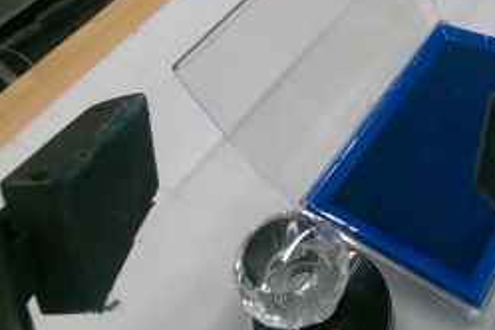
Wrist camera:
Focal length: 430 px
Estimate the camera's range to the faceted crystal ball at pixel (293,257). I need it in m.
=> Approximately 0.123 m
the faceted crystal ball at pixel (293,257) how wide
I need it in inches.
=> Approximately 1.3 in
